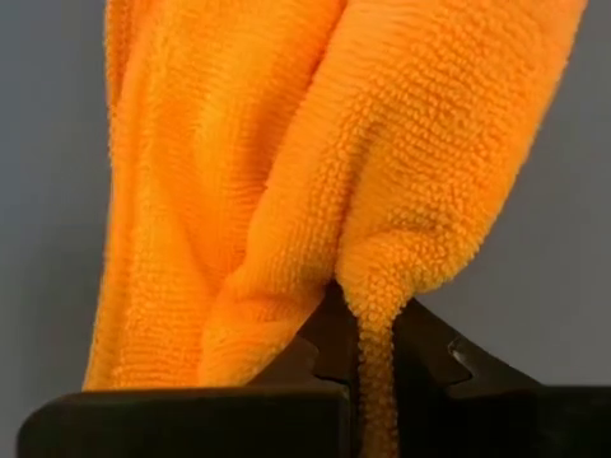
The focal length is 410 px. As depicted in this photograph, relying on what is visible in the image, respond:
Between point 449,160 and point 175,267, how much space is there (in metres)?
0.07

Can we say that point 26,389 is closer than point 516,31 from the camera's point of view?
No

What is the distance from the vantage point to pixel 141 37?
0.343 feet

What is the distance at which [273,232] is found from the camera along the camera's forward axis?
0.321 feet

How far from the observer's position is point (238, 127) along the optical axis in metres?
0.11

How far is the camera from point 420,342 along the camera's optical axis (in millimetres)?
71

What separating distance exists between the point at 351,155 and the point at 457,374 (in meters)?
0.05

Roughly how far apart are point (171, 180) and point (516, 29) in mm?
87

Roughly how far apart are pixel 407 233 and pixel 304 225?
2.3 cm

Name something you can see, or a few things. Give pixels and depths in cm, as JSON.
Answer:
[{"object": "small bright yellow terry towel", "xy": [326, 166], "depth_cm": 9.1}]

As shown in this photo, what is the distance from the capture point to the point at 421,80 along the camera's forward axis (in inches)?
3.29

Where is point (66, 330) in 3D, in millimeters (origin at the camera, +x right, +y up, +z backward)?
(-66, -28, -117)

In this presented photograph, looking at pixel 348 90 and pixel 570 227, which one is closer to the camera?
pixel 348 90

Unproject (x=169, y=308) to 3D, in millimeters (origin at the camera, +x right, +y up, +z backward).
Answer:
(-35, -21, -110)

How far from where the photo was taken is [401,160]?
0.09m

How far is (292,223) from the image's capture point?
95 millimetres

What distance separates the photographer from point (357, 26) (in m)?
0.09
